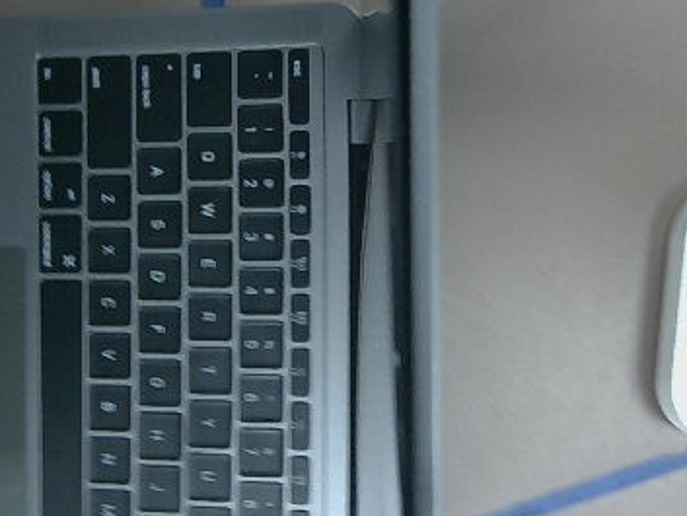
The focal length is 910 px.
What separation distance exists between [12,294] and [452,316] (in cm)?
18.5

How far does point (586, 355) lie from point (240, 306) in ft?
0.59

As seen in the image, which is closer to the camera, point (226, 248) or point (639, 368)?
point (226, 248)

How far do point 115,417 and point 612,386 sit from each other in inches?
8.98

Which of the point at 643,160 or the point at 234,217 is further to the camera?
the point at 643,160

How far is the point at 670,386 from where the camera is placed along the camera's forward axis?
1.373 ft

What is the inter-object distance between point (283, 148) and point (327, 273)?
0.155 ft

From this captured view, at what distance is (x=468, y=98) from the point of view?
40.1cm

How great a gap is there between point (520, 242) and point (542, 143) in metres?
0.05

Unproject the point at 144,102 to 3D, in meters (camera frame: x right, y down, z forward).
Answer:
(-0.073, -0.057, 0.330)

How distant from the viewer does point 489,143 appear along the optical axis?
405mm

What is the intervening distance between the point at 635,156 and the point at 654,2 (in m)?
0.07

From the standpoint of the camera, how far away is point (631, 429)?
430mm

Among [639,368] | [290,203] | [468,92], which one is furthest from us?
[639,368]

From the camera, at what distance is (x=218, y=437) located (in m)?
0.33

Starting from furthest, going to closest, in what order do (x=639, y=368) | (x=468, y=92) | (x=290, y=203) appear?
(x=639, y=368) > (x=468, y=92) > (x=290, y=203)

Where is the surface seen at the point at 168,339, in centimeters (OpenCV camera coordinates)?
(-6.4, 3.0, 33.3)

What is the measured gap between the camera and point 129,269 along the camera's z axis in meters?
0.33

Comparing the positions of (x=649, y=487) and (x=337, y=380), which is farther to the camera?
(x=649, y=487)

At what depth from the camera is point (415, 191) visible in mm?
122

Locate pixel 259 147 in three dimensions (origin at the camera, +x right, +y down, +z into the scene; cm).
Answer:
(-3.0, -4.0, 32.3)

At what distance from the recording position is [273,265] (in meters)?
0.33

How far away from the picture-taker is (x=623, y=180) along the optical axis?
420 millimetres
